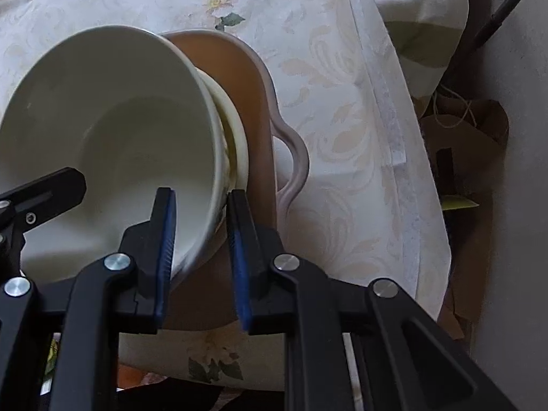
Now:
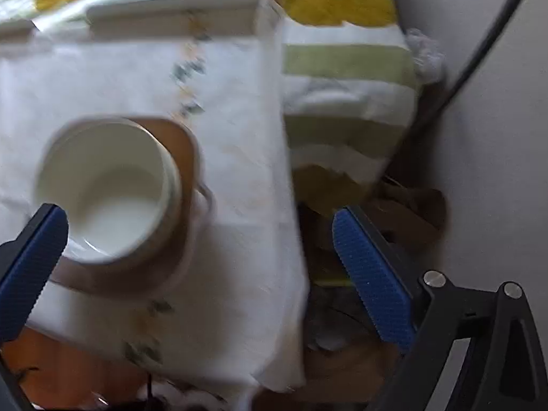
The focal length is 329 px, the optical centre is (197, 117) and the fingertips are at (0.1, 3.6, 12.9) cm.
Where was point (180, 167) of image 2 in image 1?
[234, 98]
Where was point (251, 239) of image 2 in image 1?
[346, 193]
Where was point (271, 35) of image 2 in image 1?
out of view
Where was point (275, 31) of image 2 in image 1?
out of view
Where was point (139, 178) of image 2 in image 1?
[163, 115]
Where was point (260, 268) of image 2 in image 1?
[366, 233]
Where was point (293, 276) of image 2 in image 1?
[427, 239]
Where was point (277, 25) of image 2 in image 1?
out of view
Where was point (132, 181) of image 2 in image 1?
[152, 121]
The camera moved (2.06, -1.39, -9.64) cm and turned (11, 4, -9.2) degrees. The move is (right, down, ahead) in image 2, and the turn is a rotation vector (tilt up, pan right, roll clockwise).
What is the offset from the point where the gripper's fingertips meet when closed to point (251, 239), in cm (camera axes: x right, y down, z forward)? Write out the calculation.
Same point in image 1: (346, 193)
Lens distortion: too large to triangulate
Depth ≈ 26.6 cm
Right of the camera ≈ 4.6 cm
Down from the camera ≈ 10.5 cm
Offset = (right, down, depth) − fingertips = (4.6, 10.5, 26.6) − (0.1, 3.6, 12.9) = (4.5, 6.9, 13.7) cm
Between the fingers? no
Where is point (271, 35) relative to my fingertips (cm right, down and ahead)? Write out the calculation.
Same point in image 1: out of view, so can't triangulate
Depth ≈ 33.5 cm
Right of the camera ≈ 7.9 cm
Down from the camera ≈ -8.7 cm
Offset = (right, down, depth) − fingertips = (7.9, -8.7, 33.5) − (0.1, 3.6, 12.9) = (7.8, -12.3, 20.6) cm
Between the fingers? no
